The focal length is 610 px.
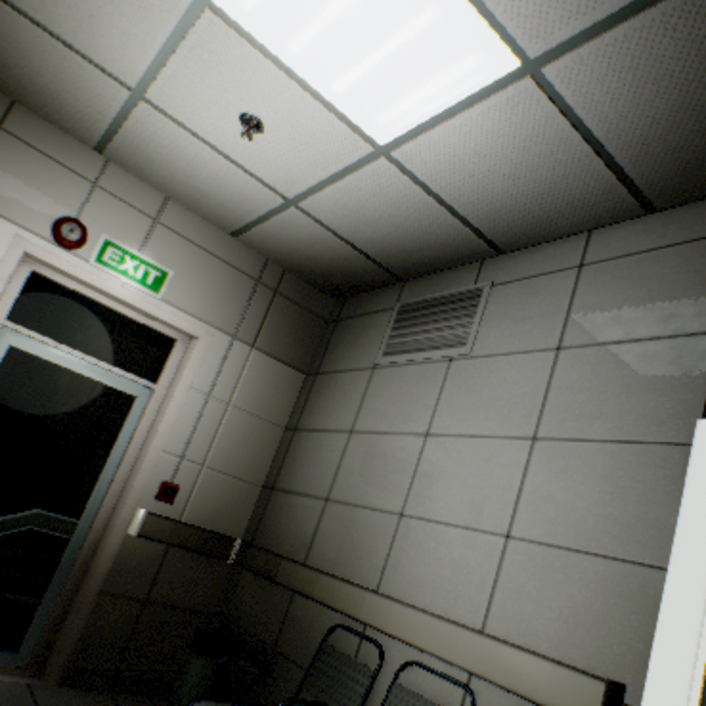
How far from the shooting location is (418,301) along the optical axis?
4.26m

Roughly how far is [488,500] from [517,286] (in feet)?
4.23

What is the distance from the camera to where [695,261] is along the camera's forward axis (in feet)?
8.43

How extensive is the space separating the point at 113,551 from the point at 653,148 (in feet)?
13.2

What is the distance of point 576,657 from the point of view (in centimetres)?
216

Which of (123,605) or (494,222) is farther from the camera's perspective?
(123,605)

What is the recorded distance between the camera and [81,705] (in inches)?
150

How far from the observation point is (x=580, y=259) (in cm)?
317

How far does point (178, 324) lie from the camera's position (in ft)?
15.3

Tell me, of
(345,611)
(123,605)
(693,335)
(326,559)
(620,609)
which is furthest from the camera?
(123,605)

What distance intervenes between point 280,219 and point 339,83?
5.00 feet

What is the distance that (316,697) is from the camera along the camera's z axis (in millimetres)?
3102

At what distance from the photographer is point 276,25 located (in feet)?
9.17

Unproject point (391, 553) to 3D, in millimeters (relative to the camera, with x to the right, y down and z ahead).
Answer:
(225, 1118, 3298)

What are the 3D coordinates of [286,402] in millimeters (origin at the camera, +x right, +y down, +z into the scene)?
(-510, 426, 5082)

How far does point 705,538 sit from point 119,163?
422 cm

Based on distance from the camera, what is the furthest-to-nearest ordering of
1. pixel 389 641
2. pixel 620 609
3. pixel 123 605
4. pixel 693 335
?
pixel 123 605, pixel 389 641, pixel 693 335, pixel 620 609

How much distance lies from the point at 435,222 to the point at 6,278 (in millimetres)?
2656

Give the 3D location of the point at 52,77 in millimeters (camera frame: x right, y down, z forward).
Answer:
(-1641, -1519, 3847)

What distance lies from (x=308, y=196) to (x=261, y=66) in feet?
3.30

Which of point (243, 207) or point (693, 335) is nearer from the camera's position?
point (693, 335)

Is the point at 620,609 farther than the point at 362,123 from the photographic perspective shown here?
No

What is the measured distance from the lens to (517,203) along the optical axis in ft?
10.6
